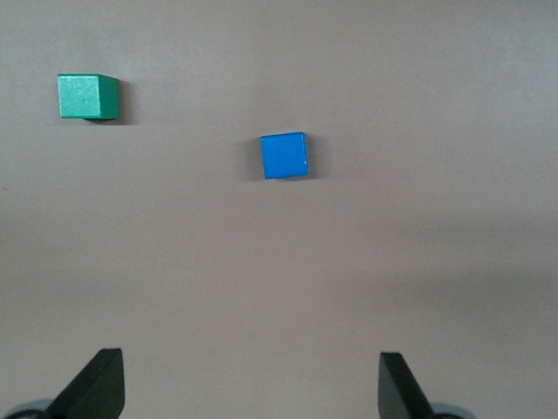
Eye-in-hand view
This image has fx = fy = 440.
Operator: Could you tell me how far apart the surface at <328, 383> and the surface at <156, 15> really are?
Robot: I'd say 53.2 centimeters.
Operator: How far away from the viewer does the surface at <156, 15> sit?
Robot: The camera is 52.3 centimeters from the surface at <156, 15>.
Operator: How much distance separates the camera from the surface at <5, 310>?
Robot: It's roughly 60.8 centimeters from the lens.
Operator: how far away is the surface at <328, 383> from the camera in this shot
Robot: About 60.7 centimeters.
Operator: How much distance separates the camera from the surface at <464, 412>?
Robot: Around 60.5 centimeters.
Operator: Tell me the distance from the viewpoint to the surface at <42, 210>.
Robot: Maybe 57.8 centimeters.
